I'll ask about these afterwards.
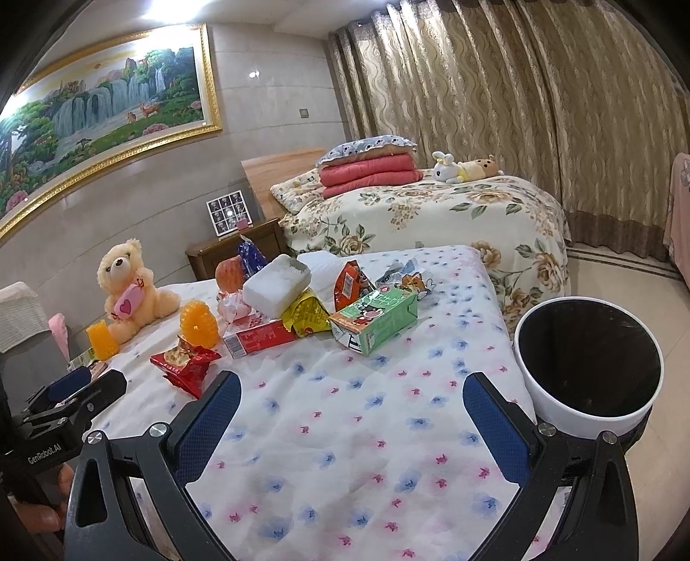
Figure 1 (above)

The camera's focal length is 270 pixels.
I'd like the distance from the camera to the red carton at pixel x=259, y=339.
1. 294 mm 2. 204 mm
1. 294 mm
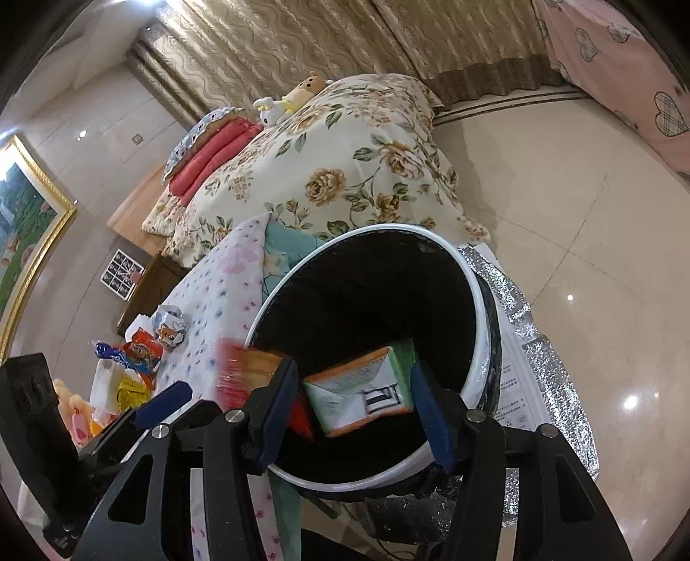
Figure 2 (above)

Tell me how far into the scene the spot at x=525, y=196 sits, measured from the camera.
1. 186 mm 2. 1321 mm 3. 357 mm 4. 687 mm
4. 687 mm
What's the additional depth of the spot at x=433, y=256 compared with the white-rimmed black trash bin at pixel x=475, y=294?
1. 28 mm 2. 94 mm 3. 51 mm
3. 51 mm
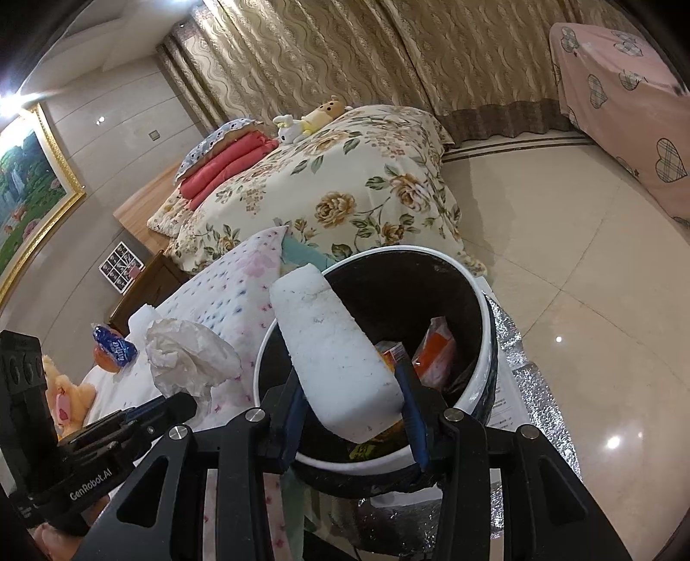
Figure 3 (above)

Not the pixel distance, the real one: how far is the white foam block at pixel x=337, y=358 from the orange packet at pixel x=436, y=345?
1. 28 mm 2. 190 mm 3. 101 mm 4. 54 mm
2. 190 mm
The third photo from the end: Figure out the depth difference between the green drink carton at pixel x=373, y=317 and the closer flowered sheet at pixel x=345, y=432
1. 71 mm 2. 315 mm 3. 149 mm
1. 71 mm
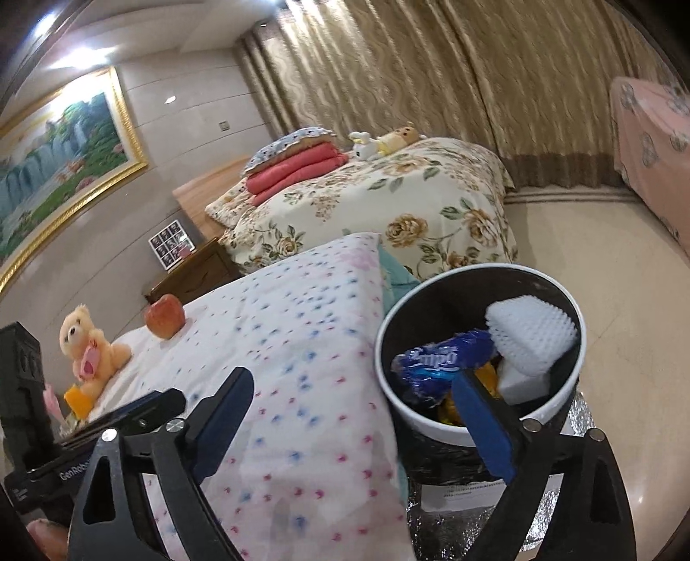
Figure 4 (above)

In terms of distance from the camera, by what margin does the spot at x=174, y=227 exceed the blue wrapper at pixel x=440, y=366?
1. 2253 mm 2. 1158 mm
2. 1158 mm
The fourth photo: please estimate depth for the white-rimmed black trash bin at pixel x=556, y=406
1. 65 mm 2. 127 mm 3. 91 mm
2. 127 mm
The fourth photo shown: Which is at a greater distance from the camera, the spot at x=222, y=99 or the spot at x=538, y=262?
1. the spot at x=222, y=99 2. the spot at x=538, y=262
1. the spot at x=222, y=99
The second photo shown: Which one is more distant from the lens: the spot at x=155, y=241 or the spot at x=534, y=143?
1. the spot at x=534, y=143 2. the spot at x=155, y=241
2. the spot at x=155, y=241
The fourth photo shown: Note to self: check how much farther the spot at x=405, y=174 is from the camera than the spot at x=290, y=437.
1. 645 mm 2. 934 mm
1. 645 mm
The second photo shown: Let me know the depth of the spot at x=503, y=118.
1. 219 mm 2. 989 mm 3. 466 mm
2. 989 mm
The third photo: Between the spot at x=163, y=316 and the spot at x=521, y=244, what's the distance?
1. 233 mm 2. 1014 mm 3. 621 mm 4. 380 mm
2. 1014 mm
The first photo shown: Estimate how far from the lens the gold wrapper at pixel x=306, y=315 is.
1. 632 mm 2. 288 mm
2. 288 mm
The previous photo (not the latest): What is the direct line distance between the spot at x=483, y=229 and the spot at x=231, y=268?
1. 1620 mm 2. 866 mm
2. 866 mm
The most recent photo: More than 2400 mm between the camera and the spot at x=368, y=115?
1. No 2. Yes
1. No
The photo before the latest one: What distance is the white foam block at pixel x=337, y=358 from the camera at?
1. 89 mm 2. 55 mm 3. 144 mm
1. 89 mm
